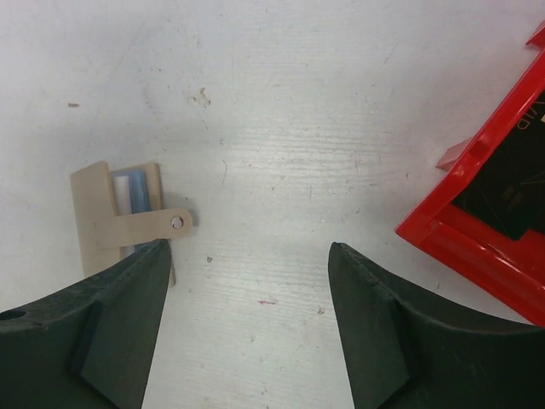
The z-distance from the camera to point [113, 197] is 274 millimeters.
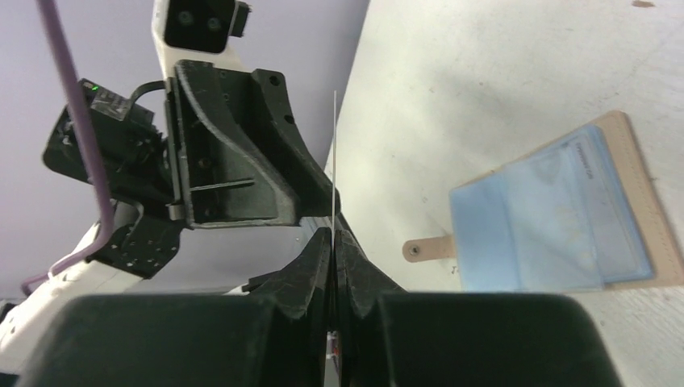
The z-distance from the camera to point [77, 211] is 616 millimeters.
